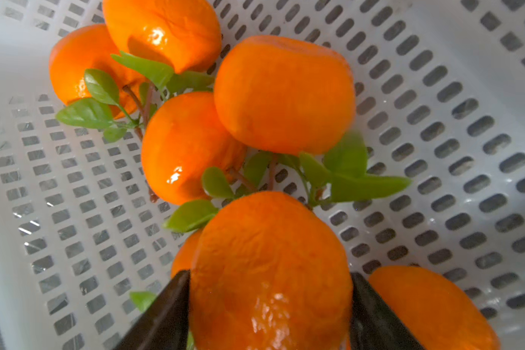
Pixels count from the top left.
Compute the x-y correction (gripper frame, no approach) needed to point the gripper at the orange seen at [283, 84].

0.4 cm to the right, 6.2 cm up

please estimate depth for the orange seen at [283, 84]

9.6 cm

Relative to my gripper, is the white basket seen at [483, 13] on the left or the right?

right

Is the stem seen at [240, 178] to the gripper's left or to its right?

left

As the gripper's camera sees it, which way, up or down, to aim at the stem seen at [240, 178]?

up

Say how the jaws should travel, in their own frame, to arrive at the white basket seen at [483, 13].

8.0 cm to the right, 8.4 cm up, 4.5 cm forward

